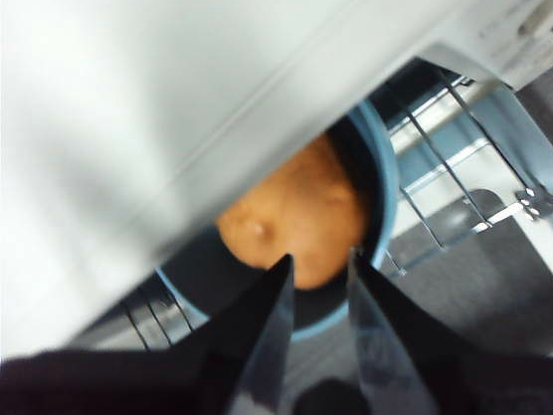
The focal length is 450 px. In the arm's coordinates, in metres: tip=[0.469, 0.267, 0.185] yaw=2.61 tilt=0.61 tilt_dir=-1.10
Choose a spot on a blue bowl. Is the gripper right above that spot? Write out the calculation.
Blue bowl: at (386, 179)
Where the gripper would land: (371, 245)
Gap right in the picture ~ 0.006 m
Gap up in the picture ~ 0.024 m
Picture right, in the arm's axes = (cos(yaw), sin(yaw)) = (cos(2.61), sin(2.61)) = (-0.862, 0.507)
Picture up, in the arm's axes = (-sin(yaw), cos(yaw)) = (-0.507, -0.862)
Move = gap right * picture right + gap up * picture up = 0.006 * (-0.862, 0.507) + 0.024 * (-0.507, -0.862) = (-0.017, -0.018) m
Target = tip + move = (0.469, 0.267) + (-0.017, -0.018) = (0.452, 0.249) m
Distance to move = sqrt((-0.017)**2 + (-0.018)**2) = 0.025 m
Lined up (within 0.02 m)? 0.025 >= 0.02, so no
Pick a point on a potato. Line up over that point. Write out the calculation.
Potato: at (298, 213)
Where the gripper would land: (371, 245)
Gap right in the picture ~ -0.026 m
Gap up in the picture ~ 0.010 m
Picture right, in the arm's axes = (cos(yaw), sin(yaw)) = (cos(2.61), sin(2.61)) = (-0.862, 0.507)
Picture up, in the arm's axes = (-sin(yaw), cos(yaw)) = (-0.507, -0.862)
Move = gap right * picture right + gap up * picture up = -0.026 * (-0.862, 0.507) + 0.010 * (-0.507, -0.862) = (0.017, -0.022) m
Target = tip + move = (0.469, 0.267) + (0.017, -0.022) = (0.486, 0.245) m
Distance to move = sqrt(0.017**2 + (-0.022)**2) = 0.028 m
Lined up already (within 0.02 m)? 0.028 >= 0.02, so no
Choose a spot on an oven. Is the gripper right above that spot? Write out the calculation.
Oven: at (149, 70)
Where the gripper would land: (371, 245)
Gap right in the picture ~ -0.014 m
Gap up in the picture ~ 0.051 m
Picture right, in the arm's axes = (cos(yaw), sin(yaw)) = (cos(2.61), sin(2.61)) = (-0.862, 0.507)
Picture up, in the arm's axes = (-sin(yaw), cos(yaw)) = (-0.507, -0.862)
Move = gap right * picture right + gap up * picture up = -0.014 * (-0.862, 0.507) + 0.051 * (-0.507, -0.862) = (-0.014, -0.051) m
Target = tip + move = (0.469, 0.267) + (-0.014, -0.051) = (0.455, 0.216) m
Distance to move = sqrt((-0.014)**2 + (-0.051)**2) = 0.053 m
Lined up (within 0.02 m)? 0.053 >= 0.02, so no
